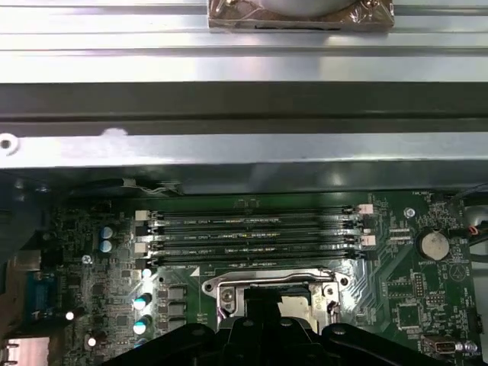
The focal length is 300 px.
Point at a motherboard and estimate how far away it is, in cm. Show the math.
Pixel: (138, 268)
Endpoints: (28, 279), (471, 278)
Size in the image = √((471 - 28)² + (279 - 278)²) = 443 px
True size ≈ 30.9 cm
Distance = focal length × true size / size in the image = 300 × 30.9 / 443 = 20.9 cm
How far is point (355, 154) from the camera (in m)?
0.07
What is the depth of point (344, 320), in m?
0.21
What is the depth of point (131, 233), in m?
0.21
